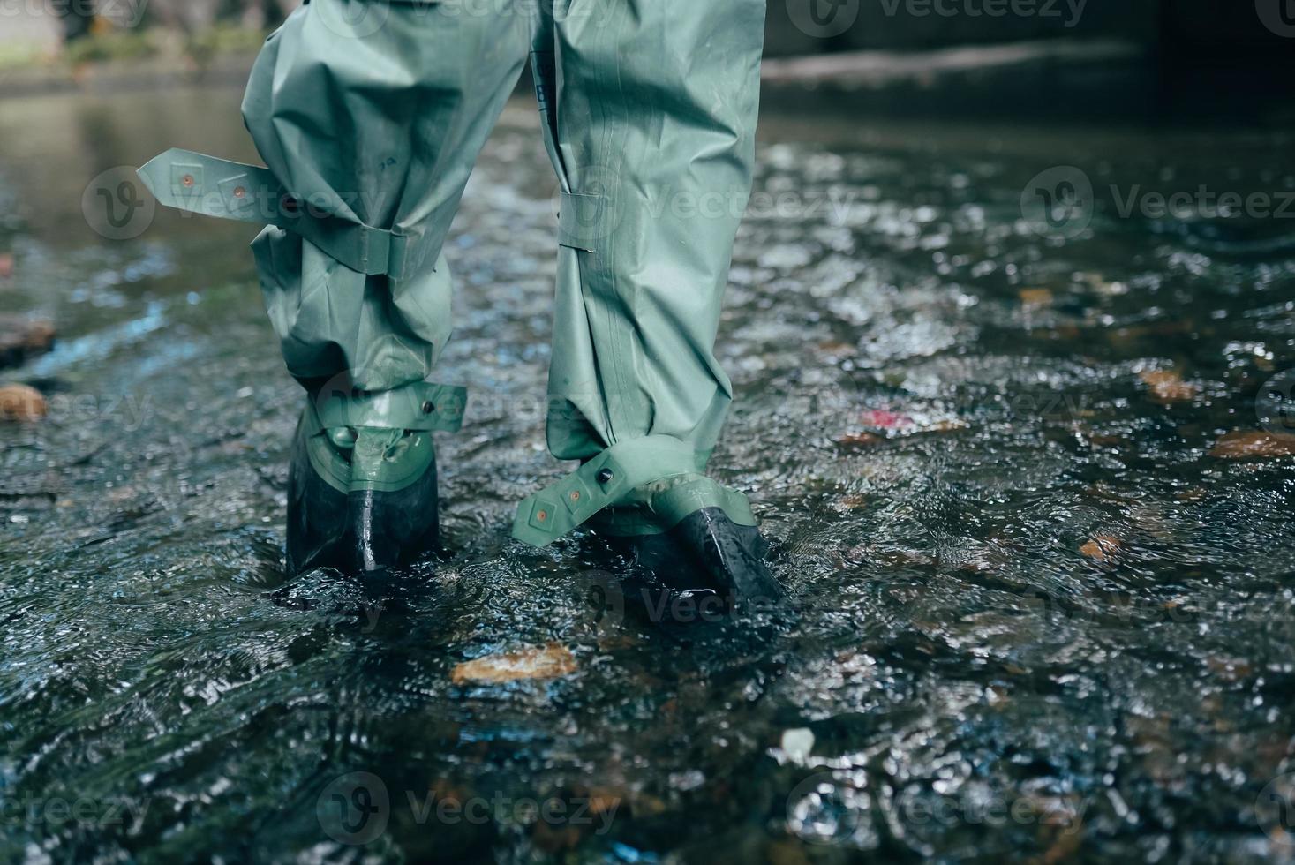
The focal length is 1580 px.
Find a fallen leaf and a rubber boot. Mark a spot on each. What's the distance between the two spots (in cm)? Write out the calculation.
Fallen leaf: pixel (517, 665), depth ≈ 105.5 cm
Rubber boot: pixel (703, 566), depth ≈ 110.4 cm
Difference across the image ≈ 14.1 cm
Depth difference = 110.4 − 105.5 = 4.9 cm
Distance = √(difference across the image² + depth difference²) = √(14.1² + 4.9²) = 14.9 cm
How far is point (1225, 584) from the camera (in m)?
1.09
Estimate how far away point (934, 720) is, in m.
0.97
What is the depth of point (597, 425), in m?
1.14
